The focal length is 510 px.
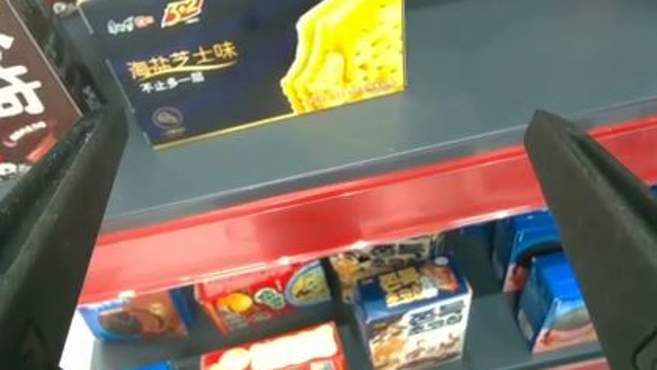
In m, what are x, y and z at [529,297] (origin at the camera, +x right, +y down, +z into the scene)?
(0.215, 0.120, 0.580)

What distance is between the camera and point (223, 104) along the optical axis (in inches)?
11.76

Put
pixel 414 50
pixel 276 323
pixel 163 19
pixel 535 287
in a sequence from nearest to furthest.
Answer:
pixel 163 19 < pixel 414 50 < pixel 535 287 < pixel 276 323

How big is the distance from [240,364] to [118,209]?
0.333 m

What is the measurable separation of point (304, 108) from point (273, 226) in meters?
0.076

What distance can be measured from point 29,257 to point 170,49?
20.9cm

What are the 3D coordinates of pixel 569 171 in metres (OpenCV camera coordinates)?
(0.049, -0.003, 0.110)

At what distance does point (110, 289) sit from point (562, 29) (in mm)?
327

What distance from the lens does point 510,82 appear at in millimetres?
315

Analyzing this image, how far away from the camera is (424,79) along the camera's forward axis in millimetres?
325

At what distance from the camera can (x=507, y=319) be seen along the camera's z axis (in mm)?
633

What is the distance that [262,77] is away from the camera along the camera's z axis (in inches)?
11.38

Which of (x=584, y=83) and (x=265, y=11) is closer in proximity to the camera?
(x=265, y=11)

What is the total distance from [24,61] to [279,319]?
0.494 m

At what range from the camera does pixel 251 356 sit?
56.9cm

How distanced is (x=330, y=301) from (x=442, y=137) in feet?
1.409

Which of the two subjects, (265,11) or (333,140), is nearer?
(265,11)

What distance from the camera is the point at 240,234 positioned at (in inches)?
11.37

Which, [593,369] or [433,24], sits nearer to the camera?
[433,24]

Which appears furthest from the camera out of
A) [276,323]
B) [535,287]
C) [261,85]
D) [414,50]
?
[276,323]

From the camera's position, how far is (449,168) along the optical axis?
0.286m

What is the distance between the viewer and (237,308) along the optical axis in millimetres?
645

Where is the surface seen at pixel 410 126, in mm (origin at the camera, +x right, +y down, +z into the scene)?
(47, -35, 302)
